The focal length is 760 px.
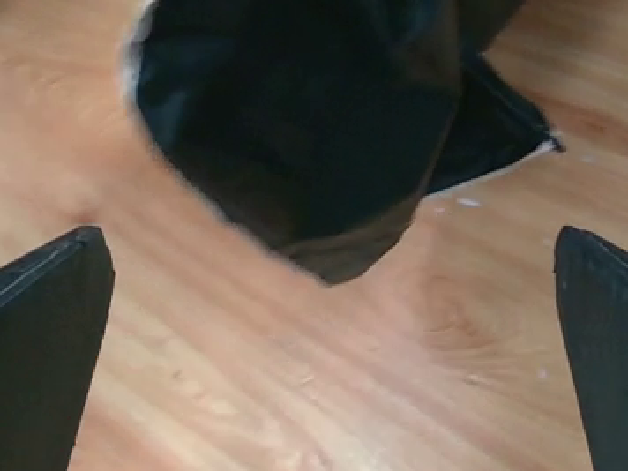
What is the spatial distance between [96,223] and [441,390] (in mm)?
197

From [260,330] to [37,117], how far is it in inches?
7.71

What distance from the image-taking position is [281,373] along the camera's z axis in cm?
33.7

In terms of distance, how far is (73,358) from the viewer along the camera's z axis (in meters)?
0.134

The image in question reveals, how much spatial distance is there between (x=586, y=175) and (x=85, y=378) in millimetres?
242

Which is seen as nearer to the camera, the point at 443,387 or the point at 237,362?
the point at 443,387

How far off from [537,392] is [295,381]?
101mm

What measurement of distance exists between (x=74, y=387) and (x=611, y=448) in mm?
90

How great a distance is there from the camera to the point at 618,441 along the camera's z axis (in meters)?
0.118

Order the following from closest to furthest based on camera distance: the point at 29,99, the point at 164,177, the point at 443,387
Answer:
1. the point at 443,387
2. the point at 164,177
3. the point at 29,99

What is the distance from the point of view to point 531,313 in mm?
309

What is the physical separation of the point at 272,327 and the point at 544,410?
0.395ft

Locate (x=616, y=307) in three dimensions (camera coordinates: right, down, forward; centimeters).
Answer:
(4.7, 1.1, 11.7)

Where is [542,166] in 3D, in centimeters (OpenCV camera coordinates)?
(10.0, -3.0, 32.7)

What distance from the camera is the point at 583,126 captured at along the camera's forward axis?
1.070 feet

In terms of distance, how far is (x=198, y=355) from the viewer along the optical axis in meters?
0.352

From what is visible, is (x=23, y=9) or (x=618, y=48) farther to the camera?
(x=23, y=9)

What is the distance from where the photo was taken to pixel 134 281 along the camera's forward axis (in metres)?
0.376

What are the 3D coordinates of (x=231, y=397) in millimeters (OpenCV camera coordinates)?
(-36, 70, 341)

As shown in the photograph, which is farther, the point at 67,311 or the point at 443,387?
the point at 443,387

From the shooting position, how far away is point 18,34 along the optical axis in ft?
1.522

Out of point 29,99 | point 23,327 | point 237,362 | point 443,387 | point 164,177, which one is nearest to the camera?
point 23,327

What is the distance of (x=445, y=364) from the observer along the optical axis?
31.4 cm
